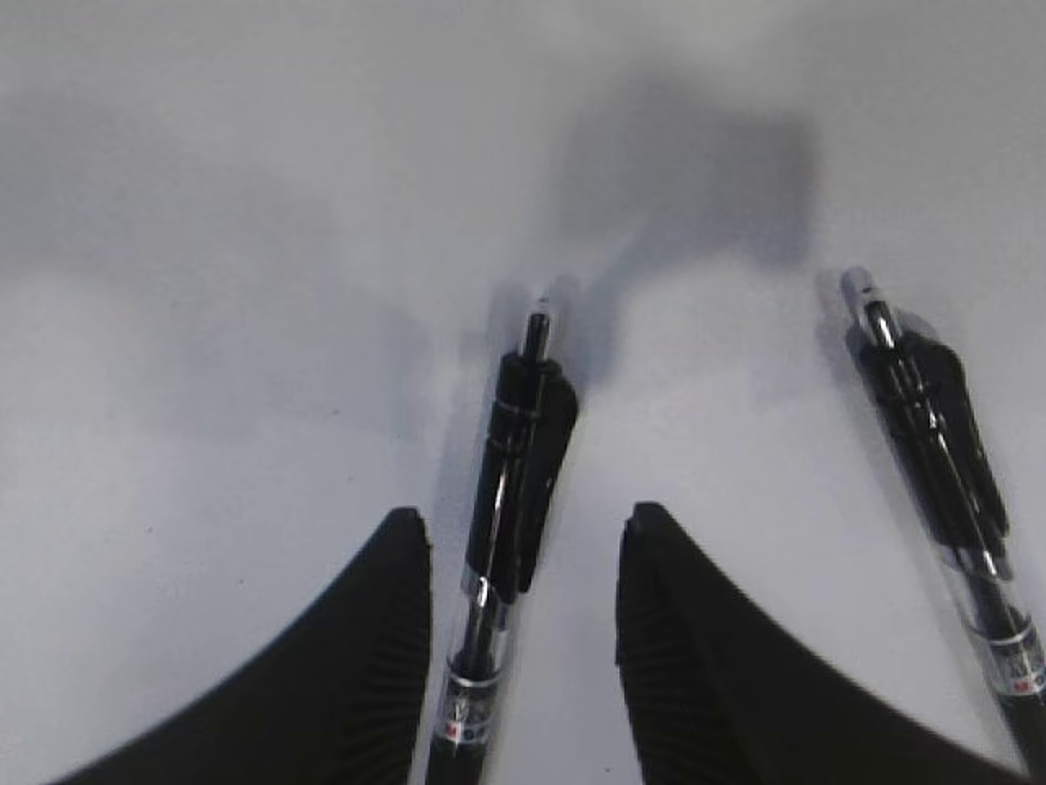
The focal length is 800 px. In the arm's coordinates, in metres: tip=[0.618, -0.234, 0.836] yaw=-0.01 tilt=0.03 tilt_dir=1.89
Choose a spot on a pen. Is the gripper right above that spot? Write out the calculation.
Pen: at (917, 380)
Where the gripper would land: (517, 436)
Gap right in the image ≈ 0.072 m
Gap up in the image ≈ 0.011 m
Image right, in the arm's axes = (cos(yaw), sin(yaw)) = (cos(-0.01), sin(-0.01)) = (1.000, -0.010)
Image up, in the arm's axes = (-sin(yaw), cos(yaw)) = (0.010, 1.000)
Move = gap right × image right + gap up × image up = 0.072 × (1.000, -0.010) + 0.011 × (0.010, 1.000) = (0.072, 0.010) m
New position = tip + move = (0.618, -0.234) + (0.072, 0.010) = (0.690, -0.224) m
Distance to move = √(0.072² + 0.010²) = 0.073 m
Lined up (within 0.02 m)? 0.073 ≥ 0.02, so no
